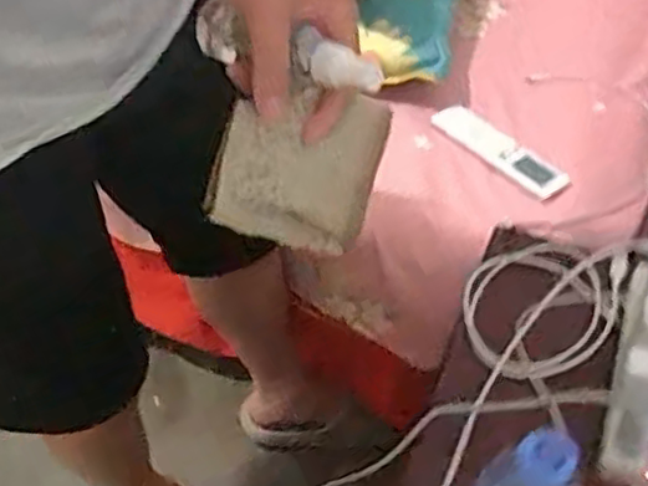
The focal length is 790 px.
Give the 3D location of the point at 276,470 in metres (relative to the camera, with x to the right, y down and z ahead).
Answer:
(-0.081, 0.388, 1.315)

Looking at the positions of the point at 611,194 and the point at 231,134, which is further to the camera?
the point at 611,194

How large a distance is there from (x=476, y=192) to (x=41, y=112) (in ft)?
1.971

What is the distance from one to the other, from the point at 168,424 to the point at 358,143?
39.33 inches

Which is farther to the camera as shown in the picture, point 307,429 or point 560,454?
point 307,429

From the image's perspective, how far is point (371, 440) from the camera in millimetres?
1061

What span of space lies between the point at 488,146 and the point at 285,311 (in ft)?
1.147

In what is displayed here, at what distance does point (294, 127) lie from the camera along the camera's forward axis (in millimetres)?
473

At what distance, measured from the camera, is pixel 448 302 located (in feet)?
2.937

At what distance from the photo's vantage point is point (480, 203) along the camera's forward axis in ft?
3.141

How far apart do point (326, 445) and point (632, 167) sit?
1.750ft

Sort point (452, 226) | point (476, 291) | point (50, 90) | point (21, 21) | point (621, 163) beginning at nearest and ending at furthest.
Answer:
point (21, 21)
point (50, 90)
point (476, 291)
point (452, 226)
point (621, 163)

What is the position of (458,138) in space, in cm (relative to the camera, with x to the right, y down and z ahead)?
(16.8, -12.9, 102.8)

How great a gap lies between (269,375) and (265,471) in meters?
0.299

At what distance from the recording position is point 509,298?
74.9 cm

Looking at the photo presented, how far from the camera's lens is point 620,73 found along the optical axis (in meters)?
1.121

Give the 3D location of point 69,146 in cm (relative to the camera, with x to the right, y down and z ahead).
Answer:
(-24.5, -9.1, 75.9)

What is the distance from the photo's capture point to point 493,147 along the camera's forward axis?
1.011 m

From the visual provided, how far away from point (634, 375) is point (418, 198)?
40.1 cm

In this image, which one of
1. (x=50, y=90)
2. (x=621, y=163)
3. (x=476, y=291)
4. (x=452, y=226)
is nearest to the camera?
(x=50, y=90)

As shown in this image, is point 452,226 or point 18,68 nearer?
point 18,68

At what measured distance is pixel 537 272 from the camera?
757mm

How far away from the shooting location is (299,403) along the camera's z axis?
109.7cm
